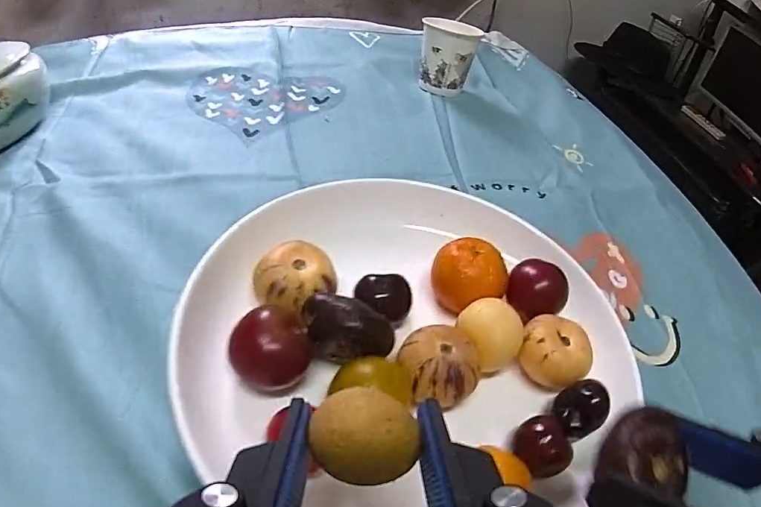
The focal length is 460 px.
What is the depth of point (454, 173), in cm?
38.4
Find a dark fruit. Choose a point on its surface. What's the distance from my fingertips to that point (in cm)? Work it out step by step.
Where the fingertips would meet: at (360, 412), depth ~ 13.1 cm
Dark fruit: at (269, 343), depth ~ 20.3 cm
Ahead = object depth - fingertip depth = 20.3 - 13.1 = 7.2 cm
Right of the fingertips ~ -4.1 cm
Down from the fingertips ~ -1.2 cm
Straight-line distance = sqrt(ahead**2 + right**2 + down**2) = sqrt(7.2**2 + (-4.1)**2 + (-1.2)**2) = 8.4 cm
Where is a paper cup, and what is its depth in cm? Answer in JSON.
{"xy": [446, 51], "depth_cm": 45.1}
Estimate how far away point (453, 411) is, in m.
0.233
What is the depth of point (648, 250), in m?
0.356
